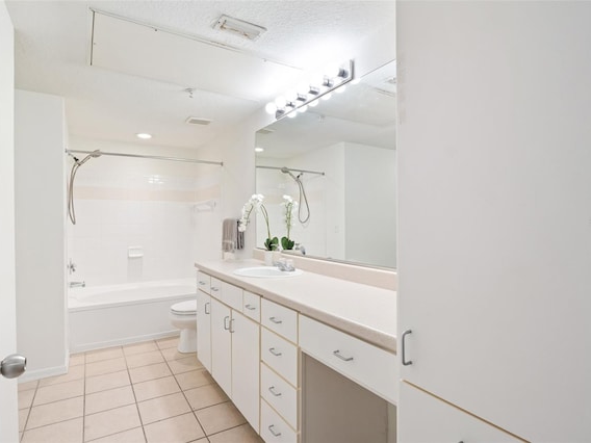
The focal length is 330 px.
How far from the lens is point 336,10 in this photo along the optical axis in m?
1.60

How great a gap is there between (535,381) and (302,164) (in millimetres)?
2006

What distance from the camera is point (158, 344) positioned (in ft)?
11.0

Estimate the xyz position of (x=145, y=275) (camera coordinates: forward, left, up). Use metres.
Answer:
(4.37, 1.99, -0.71)

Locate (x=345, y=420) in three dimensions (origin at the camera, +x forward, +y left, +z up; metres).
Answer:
(1.52, -0.23, -0.92)

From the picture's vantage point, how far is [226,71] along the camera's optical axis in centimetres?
223

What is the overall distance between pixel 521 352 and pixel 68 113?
12.5 ft

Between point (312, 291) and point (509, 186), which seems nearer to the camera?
point (509, 186)

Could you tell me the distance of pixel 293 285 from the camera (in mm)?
1755

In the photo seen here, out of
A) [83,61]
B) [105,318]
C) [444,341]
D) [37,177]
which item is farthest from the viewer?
[105,318]

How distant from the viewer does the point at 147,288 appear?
4.18 m

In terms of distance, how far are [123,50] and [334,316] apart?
192 centimetres

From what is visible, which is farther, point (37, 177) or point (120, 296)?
point (120, 296)

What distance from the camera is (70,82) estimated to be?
2.39m

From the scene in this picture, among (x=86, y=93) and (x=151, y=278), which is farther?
(x=151, y=278)

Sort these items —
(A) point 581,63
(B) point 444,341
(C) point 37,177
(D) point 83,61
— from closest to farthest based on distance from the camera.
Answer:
(A) point 581,63 < (B) point 444,341 < (D) point 83,61 < (C) point 37,177

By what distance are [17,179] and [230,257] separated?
1.84 metres

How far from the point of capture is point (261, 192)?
290 centimetres

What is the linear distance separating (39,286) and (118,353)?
0.98m

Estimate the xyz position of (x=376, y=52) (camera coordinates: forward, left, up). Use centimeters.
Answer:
(179, -43, 91)

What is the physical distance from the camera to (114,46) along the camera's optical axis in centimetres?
188

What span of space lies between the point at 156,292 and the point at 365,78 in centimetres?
350

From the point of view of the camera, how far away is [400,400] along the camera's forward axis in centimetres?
90
